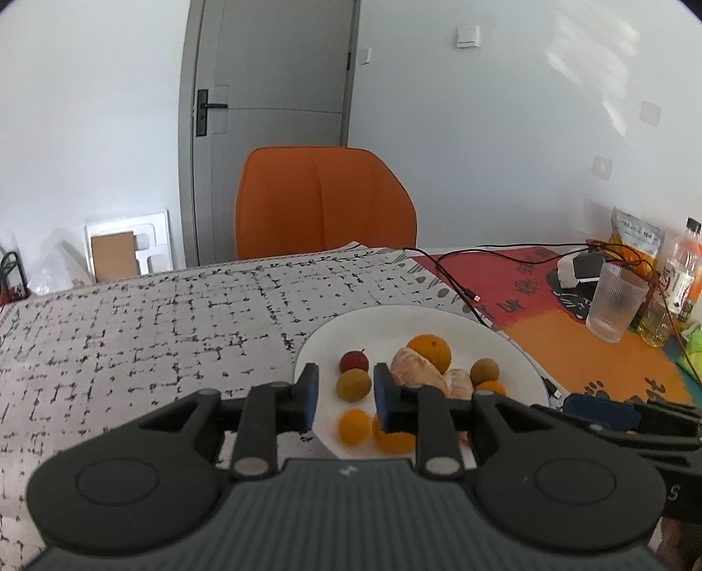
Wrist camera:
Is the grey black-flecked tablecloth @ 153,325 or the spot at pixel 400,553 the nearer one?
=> the spot at pixel 400,553
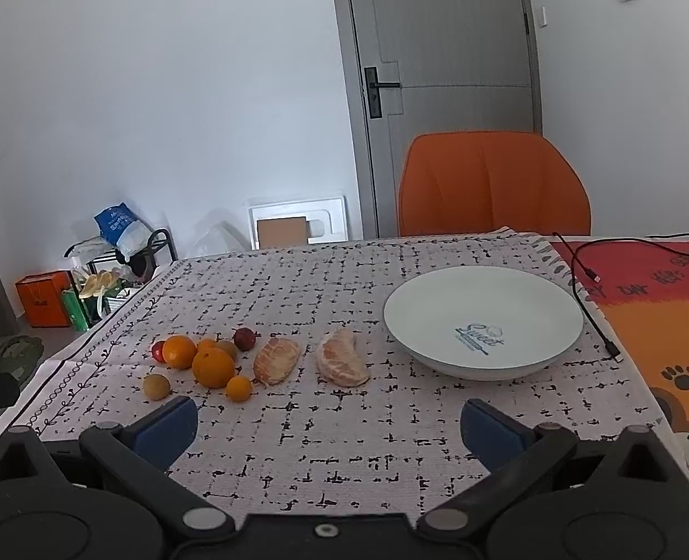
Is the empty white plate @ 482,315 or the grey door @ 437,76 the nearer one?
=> the empty white plate
